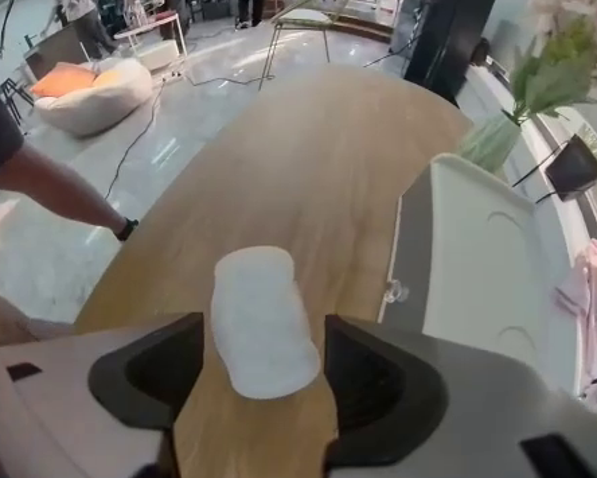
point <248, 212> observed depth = 21.2 centimeters
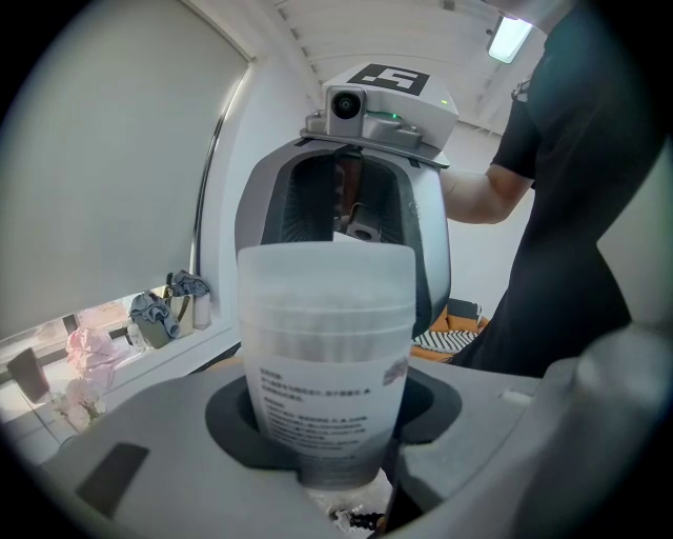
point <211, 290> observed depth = 97.8 centimeters
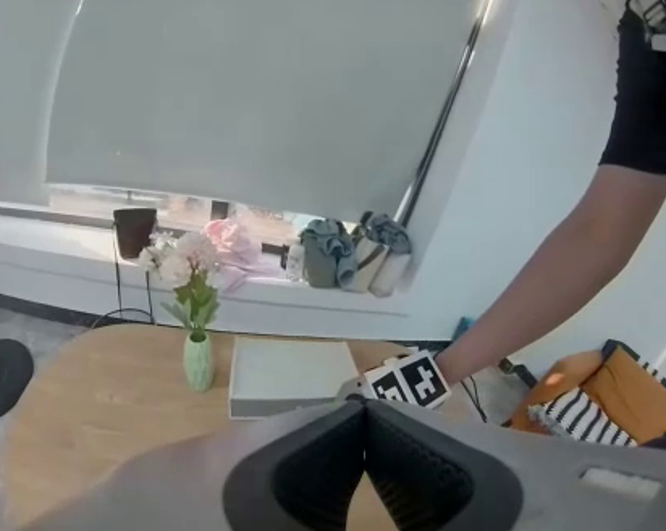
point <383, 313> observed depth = 123.3 centimeters
